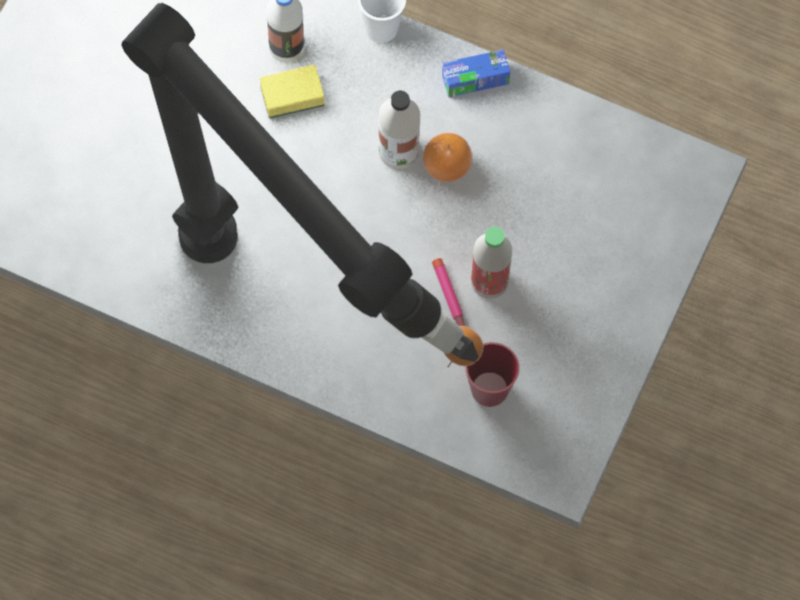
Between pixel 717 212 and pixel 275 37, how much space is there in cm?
76.0

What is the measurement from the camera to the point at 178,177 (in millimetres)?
4275

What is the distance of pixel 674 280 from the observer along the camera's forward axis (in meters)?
4.487

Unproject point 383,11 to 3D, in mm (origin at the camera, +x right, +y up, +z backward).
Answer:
(-27, 472, -4647)

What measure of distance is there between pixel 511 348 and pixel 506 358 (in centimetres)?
8.0

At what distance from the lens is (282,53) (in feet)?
15.075

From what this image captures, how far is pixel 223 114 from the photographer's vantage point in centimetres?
391.4

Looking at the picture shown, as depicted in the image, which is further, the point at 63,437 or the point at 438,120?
the point at 63,437

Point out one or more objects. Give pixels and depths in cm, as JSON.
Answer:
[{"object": "box", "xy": [475, 73], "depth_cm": 456.9}, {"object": "cup", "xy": [381, 18], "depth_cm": 454.3}]

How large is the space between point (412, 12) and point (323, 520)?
105.6cm

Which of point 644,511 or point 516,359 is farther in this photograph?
point 644,511

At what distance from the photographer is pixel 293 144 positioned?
4568mm

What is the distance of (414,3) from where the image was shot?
557.5 centimetres

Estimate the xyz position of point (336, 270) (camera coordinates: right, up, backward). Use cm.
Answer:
(-10.0, 4.7, -448.5)

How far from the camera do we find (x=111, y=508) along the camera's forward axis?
5.173 m

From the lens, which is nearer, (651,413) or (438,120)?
(438,120)

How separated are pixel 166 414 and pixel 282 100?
90.1cm

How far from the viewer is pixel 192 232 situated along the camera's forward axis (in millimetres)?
4401
